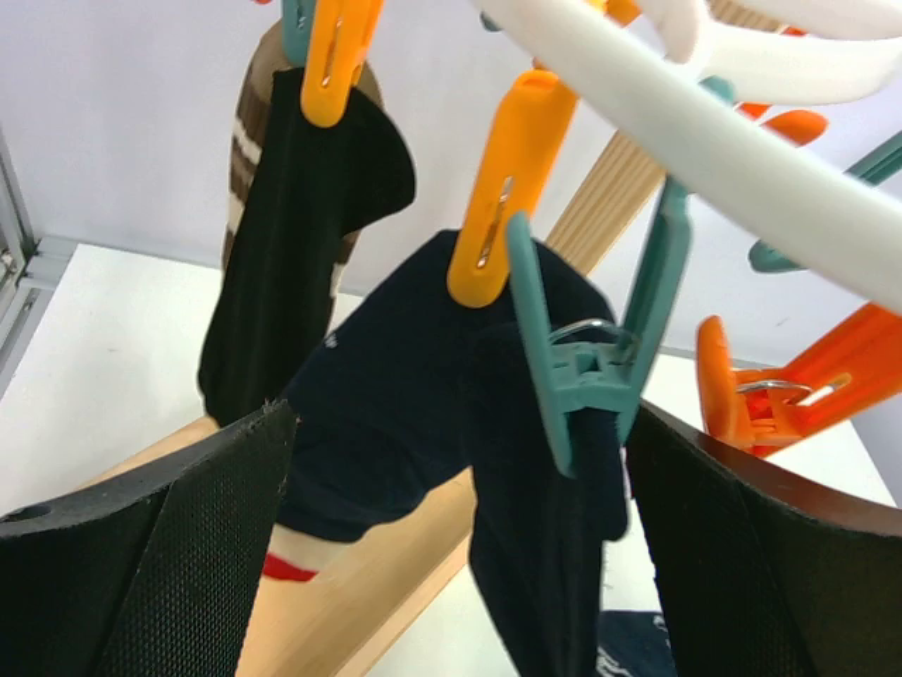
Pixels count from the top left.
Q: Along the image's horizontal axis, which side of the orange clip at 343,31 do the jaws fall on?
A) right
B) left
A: A
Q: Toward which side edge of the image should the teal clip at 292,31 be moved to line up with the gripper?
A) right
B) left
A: A
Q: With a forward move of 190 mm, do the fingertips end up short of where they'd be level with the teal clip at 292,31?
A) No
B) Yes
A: A
